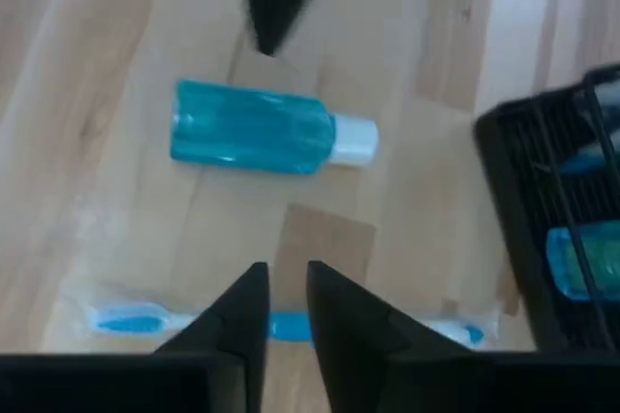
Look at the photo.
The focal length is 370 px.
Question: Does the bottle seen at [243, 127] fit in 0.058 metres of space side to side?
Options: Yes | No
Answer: Yes

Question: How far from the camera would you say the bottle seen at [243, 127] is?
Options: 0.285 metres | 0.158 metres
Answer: 0.158 metres

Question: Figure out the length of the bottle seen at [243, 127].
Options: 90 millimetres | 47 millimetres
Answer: 90 millimetres

